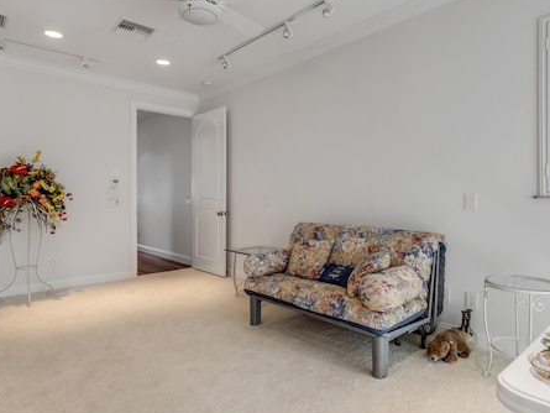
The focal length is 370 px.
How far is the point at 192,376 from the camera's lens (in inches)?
96.0

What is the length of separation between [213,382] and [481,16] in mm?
3164

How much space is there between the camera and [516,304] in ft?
7.80

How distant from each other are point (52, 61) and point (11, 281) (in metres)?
2.57

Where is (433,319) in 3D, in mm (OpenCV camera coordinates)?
(1207, 860, 2828)

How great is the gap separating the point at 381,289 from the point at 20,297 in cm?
411

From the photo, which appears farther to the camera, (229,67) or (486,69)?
(229,67)

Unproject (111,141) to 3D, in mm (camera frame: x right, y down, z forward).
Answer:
(-2170, -867, 5008)

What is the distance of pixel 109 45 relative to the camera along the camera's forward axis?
3.87 metres

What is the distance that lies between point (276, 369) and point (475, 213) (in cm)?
184

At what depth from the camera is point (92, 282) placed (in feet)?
16.0

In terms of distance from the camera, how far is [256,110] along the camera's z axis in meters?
4.75

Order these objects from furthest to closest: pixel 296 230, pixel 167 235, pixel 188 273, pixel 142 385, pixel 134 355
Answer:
pixel 167 235, pixel 188 273, pixel 296 230, pixel 134 355, pixel 142 385

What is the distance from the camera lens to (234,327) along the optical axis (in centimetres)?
331

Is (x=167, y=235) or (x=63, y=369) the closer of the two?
(x=63, y=369)

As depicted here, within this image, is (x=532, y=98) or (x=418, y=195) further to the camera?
(x=418, y=195)

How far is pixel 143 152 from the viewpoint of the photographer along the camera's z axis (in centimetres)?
757

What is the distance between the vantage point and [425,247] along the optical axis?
8.98 feet

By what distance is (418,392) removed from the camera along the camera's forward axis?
2191 millimetres

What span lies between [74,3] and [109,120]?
209cm

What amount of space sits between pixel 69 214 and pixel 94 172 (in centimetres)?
61

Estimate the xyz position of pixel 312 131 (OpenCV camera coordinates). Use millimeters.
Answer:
(405, -810, 4013)

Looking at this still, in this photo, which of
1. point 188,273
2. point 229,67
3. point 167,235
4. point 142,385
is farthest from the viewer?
point 167,235
